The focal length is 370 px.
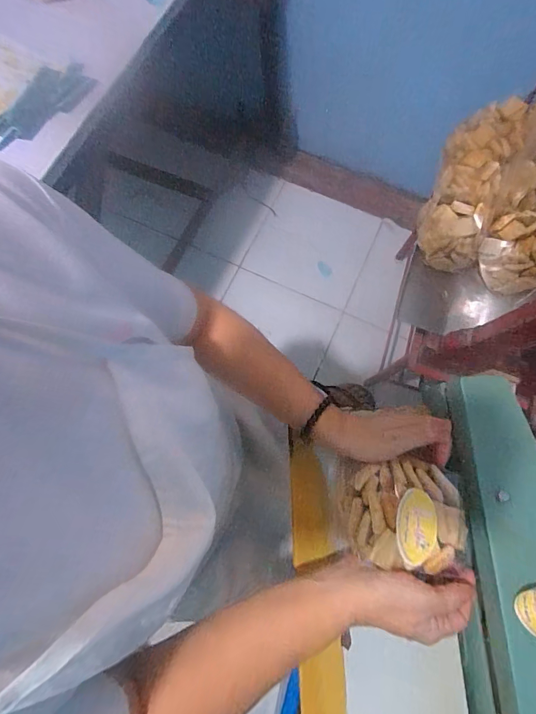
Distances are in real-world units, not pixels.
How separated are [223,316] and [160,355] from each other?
0.13 metres

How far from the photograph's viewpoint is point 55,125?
1.866 ft

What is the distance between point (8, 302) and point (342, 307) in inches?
45.36

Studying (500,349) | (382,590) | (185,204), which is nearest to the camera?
(382,590)

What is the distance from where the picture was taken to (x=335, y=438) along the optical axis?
1.284 ft

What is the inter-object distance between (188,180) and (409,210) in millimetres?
809

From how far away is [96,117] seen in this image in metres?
1.06

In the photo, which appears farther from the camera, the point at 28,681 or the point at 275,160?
the point at 275,160

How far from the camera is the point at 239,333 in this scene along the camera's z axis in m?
0.41

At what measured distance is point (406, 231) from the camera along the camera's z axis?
1331mm

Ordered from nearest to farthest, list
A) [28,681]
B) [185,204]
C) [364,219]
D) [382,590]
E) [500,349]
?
[28,681], [382,590], [500,349], [185,204], [364,219]

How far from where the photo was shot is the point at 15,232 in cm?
20.8

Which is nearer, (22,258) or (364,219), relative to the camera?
(22,258)

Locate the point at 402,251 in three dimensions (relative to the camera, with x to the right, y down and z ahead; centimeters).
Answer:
(50.3, -39.5, 132.1)

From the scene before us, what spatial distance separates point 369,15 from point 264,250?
2.429 ft

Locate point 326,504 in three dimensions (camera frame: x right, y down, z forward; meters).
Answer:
(0.063, 0.155, 0.404)

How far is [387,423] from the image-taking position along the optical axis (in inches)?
15.08

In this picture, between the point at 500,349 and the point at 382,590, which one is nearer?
the point at 382,590

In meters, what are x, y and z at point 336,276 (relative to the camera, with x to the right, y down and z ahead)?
(0.250, -0.295, 1.299)

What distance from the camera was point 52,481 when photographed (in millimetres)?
216

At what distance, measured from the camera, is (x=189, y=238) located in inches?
49.81

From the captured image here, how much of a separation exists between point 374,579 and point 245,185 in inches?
51.57

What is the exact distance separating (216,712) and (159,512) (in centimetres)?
18.2
